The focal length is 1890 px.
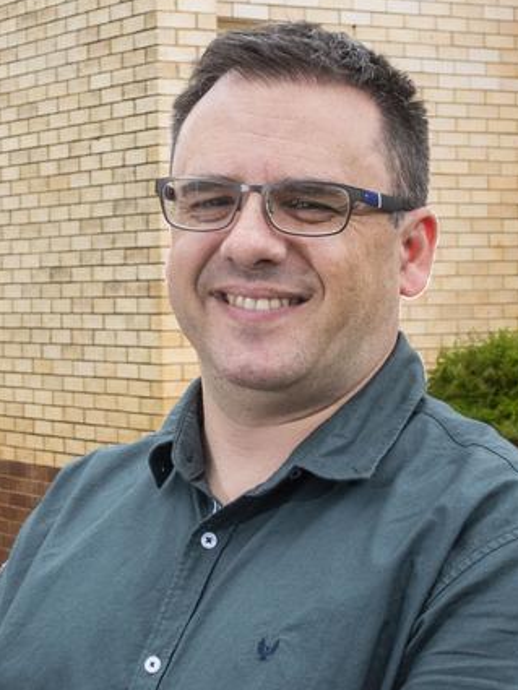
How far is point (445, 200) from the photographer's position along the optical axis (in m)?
12.7

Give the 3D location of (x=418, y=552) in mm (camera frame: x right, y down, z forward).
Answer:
(169, 221, 2013)

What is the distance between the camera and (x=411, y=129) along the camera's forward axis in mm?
2362

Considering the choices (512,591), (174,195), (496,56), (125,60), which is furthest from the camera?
(496,56)

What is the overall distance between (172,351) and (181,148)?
27.4ft

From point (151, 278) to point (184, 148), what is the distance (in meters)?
8.41

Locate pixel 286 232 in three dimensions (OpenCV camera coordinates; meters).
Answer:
(0.03, -0.13, 2.28)

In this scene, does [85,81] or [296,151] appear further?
[85,81]

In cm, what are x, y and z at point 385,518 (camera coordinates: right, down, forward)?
(14, 19, 206)

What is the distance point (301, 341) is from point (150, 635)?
0.39 metres

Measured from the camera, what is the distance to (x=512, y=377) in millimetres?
11743

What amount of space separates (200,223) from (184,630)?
533 millimetres

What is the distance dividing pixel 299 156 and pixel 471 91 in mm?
10847

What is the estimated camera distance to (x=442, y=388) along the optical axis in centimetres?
1177

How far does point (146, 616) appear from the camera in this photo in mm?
2190

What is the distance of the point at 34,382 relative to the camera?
474 inches

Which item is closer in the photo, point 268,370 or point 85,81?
point 268,370

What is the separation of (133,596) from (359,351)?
0.40 meters

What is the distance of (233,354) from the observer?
226 cm

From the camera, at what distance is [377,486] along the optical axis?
212cm

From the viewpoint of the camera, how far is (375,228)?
2303 millimetres

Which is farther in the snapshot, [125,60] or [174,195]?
[125,60]

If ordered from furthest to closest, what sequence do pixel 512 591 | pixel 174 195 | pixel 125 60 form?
pixel 125 60 → pixel 174 195 → pixel 512 591
